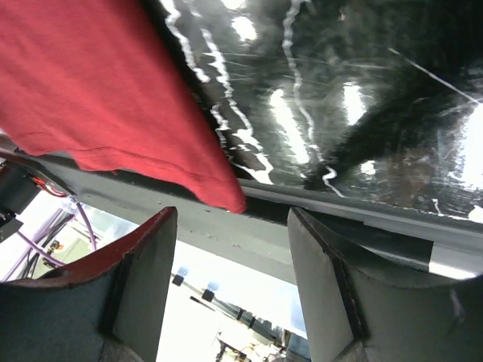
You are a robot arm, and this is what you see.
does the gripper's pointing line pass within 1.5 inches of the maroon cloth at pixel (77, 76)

no

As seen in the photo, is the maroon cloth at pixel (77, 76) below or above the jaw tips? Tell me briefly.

The maroon cloth at pixel (77, 76) appears above the jaw tips in the photo.

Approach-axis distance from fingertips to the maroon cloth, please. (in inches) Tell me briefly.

Around 1.7 inches forward.

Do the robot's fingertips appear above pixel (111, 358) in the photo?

Yes.

